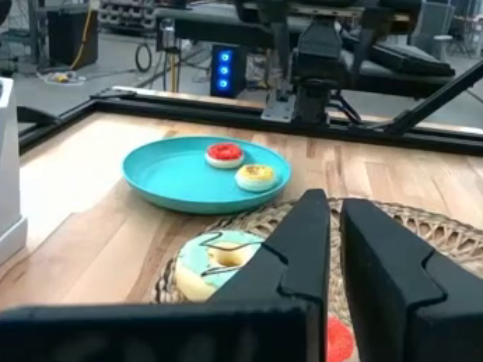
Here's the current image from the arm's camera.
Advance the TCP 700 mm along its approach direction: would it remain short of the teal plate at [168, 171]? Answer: No.
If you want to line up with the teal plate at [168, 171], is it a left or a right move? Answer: left
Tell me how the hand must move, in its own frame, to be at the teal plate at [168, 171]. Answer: Left by 144 mm, down by 141 mm and forward by 327 mm.
